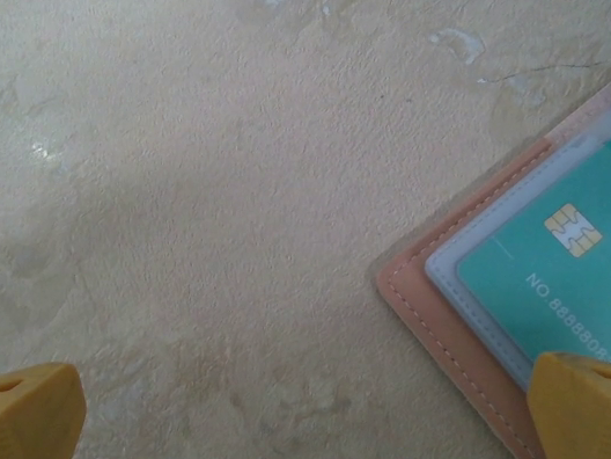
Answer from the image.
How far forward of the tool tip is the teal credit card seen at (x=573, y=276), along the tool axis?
About 18 mm.
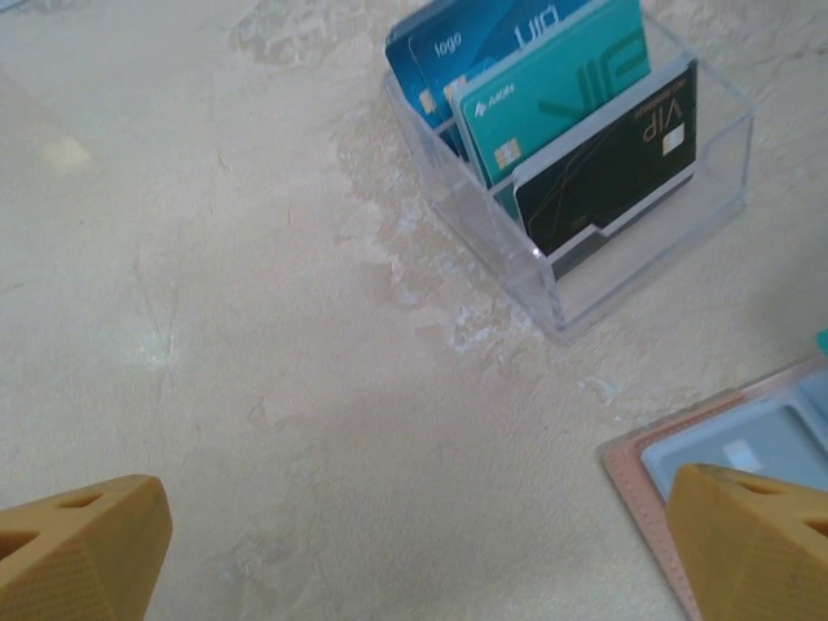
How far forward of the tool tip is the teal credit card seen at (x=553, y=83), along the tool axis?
About 145 mm.
